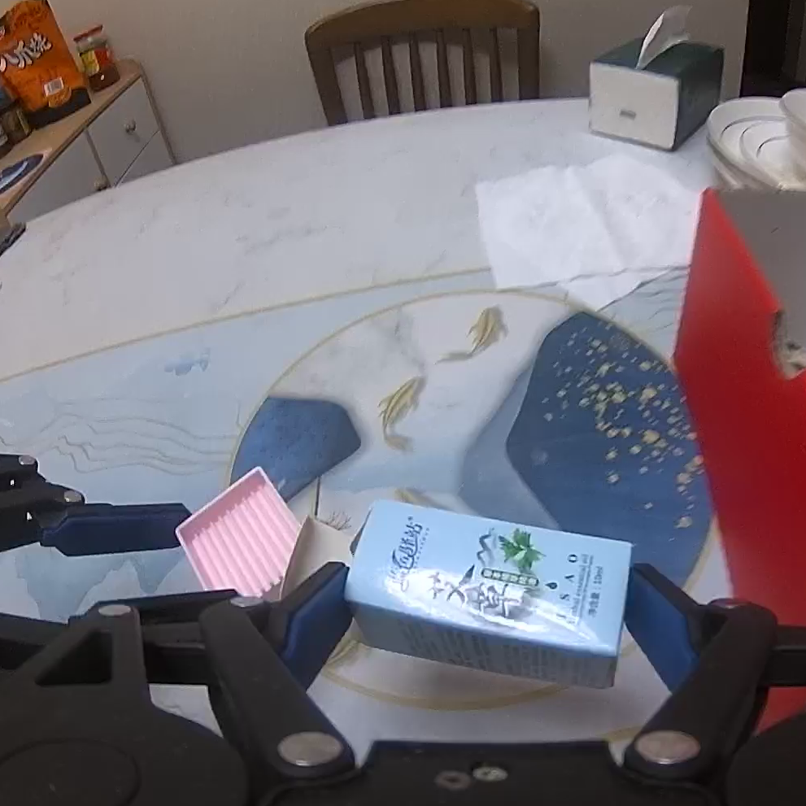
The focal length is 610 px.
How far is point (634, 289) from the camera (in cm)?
36.2
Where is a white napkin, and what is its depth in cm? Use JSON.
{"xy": [577, 219], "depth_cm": 40.7}
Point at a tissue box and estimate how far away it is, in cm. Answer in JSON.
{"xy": [655, 93], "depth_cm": 44.4}
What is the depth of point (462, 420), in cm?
30.7
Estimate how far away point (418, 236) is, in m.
0.42
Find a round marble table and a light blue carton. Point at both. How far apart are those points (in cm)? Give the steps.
Round marble table: at (179, 284), depth ≈ 41.3 cm
Light blue carton: at (492, 593), depth ≈ 12.8 cm
Offset across the image ≈ 28.3 cm
Depth offset = 41.3 - 12.8 = 28.5 cm
Distance = √(offset across the image² + depth offset²) = √(28.3² + 28.5²) = 40.2 cm
